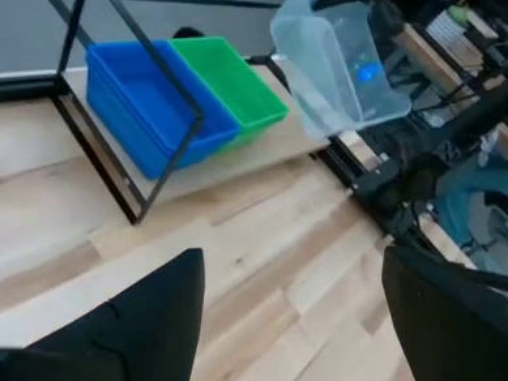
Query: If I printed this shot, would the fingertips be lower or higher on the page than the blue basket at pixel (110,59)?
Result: In the shot, the fingertips appear lower than the blue basket at pixel (110,59).
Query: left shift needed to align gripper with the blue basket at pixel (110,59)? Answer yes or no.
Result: Yes.
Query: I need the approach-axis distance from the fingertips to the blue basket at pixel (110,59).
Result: 15.4 inches from the fingertips.
